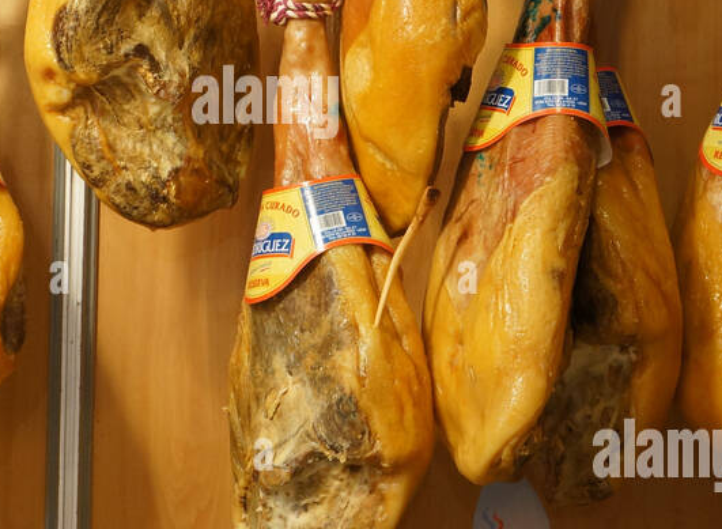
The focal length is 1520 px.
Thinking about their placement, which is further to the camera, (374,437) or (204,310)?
(204,310)

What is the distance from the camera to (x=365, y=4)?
2370mm

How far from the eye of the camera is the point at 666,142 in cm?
284

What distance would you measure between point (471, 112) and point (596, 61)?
0.32m

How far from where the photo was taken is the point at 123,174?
2356 millimetres

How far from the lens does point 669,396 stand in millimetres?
2506

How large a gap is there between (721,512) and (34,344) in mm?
1297

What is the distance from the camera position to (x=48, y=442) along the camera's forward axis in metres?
2.80

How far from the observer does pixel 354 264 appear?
233cm

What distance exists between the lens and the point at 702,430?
2.57 metres

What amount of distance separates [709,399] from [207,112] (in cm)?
93

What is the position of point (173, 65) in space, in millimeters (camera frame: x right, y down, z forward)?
(-294, -311, 2360)

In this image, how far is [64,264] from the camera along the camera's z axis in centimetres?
278

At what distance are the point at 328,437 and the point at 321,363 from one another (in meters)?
0.11

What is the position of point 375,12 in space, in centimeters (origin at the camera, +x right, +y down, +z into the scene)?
(2, -39, 235)

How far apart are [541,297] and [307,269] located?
0.36 meters

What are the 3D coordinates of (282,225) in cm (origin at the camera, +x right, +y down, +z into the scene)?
(-12, -6, 237)

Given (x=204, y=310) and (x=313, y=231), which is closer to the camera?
(x=313, y=231)

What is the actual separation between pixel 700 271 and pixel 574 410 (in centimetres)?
31

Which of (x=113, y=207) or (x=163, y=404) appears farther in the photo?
(x=163, y=404)

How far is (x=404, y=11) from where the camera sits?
2322 millimetres
